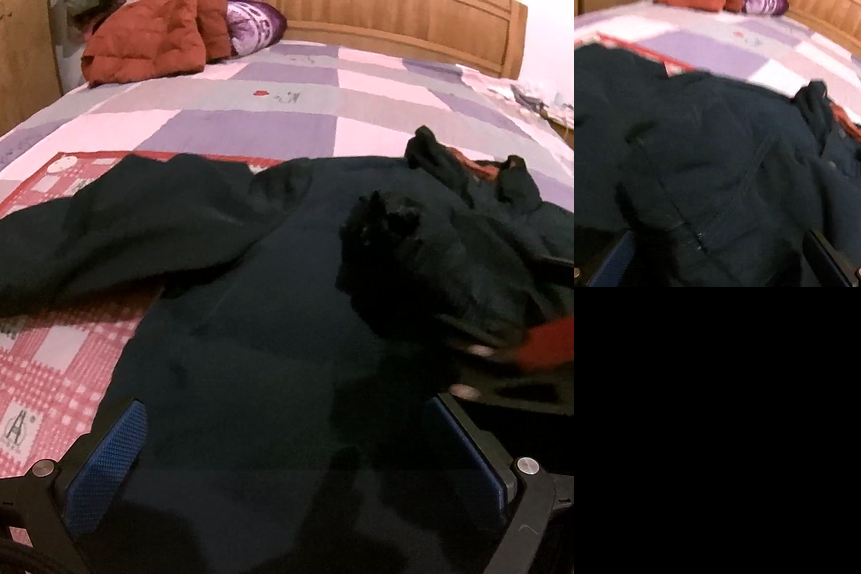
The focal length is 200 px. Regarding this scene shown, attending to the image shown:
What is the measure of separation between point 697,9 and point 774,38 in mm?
445

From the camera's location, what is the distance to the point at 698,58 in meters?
0.42

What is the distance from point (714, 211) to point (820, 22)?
5.895 feet

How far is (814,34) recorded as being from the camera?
1.26 m

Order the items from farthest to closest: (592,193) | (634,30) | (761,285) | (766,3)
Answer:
1. (766,3)
2. (634,30)
3. (592,193)
4. (761,285)

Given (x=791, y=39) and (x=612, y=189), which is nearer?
(x=612, y=189)

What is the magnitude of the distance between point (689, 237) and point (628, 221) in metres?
0.04

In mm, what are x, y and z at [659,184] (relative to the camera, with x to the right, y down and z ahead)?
(-36, 25, 119)

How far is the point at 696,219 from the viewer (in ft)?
0.36

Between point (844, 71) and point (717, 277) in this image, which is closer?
point (717, 277)

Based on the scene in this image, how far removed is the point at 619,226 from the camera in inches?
4.16

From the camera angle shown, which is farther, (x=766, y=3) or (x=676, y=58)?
(x=766, y=3)

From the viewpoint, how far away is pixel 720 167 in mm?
130

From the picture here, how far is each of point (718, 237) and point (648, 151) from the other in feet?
0.23

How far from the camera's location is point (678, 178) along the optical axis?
4.75 inches

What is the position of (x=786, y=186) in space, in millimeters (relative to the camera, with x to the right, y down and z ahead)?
(48, 29, 133)

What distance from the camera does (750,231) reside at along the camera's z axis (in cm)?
11.1

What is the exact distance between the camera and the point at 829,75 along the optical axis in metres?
0.60

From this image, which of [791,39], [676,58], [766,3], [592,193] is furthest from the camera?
[766,3]

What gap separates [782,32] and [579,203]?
1115 millimetres

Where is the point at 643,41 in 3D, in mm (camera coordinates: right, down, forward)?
(-192, -271, 454)

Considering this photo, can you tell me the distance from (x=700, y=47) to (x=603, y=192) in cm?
45.6

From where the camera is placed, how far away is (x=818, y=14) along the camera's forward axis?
1.27 m
